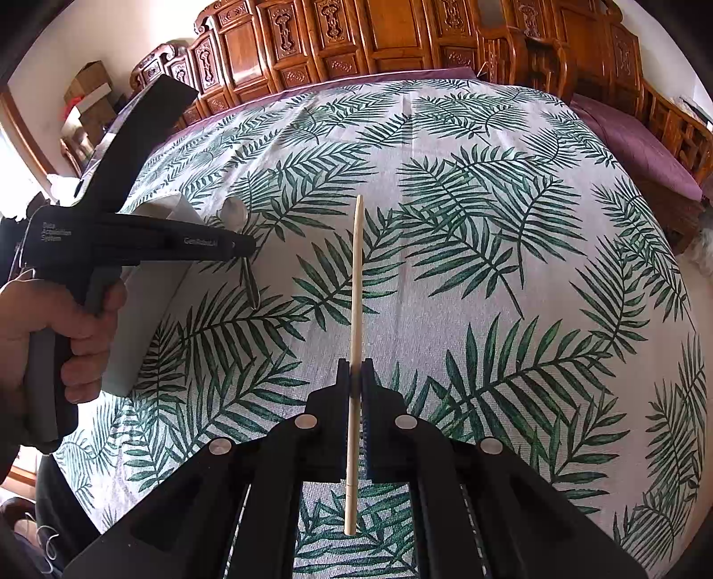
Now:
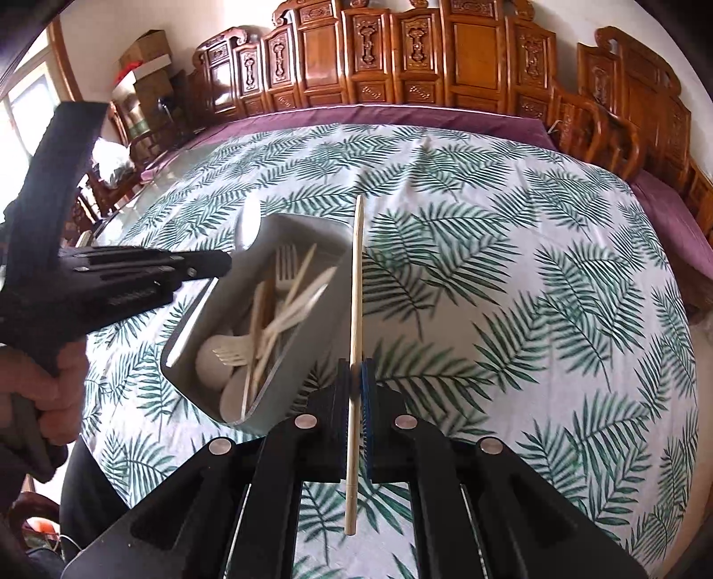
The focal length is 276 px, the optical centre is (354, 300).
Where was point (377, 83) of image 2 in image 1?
[299, 67]
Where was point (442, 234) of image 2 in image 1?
[290, 177]
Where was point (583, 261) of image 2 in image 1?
[472, 164]
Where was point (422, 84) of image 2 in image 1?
[342, 58]
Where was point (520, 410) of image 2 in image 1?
[347, 352]
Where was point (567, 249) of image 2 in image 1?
[448, 156]
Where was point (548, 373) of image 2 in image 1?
[397, 299]
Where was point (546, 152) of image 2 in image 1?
[448, 81]
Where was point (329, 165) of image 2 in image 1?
[218, 150]
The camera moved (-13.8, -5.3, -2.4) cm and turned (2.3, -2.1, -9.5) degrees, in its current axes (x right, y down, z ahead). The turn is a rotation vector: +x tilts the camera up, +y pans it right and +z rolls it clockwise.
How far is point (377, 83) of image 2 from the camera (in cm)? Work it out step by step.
In image 1: (299, 67)
Lens distortion: too large to triangulate
Depth by eye ≈ 91.6 cm
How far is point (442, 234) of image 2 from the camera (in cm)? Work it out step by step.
In image 1: (290, 177)
Lens distortion: too large to triangulate
Depth by eye ≈ 29.9 cm
